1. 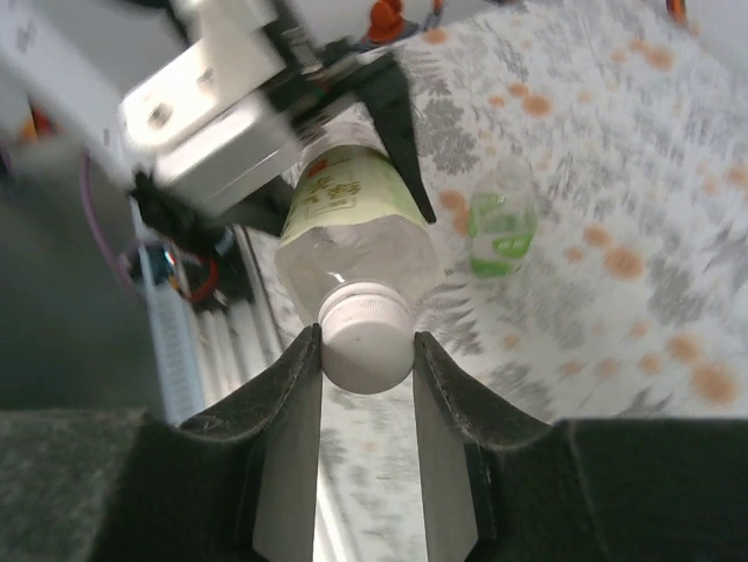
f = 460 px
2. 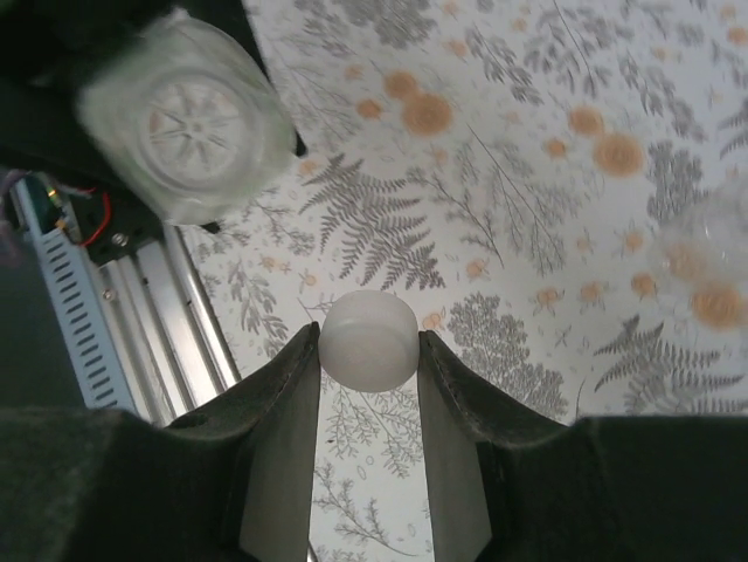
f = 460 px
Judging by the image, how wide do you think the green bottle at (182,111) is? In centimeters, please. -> 6.3
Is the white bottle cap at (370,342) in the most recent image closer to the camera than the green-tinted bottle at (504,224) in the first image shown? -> Yes.
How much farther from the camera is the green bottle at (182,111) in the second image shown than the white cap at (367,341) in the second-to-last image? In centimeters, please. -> 2.3
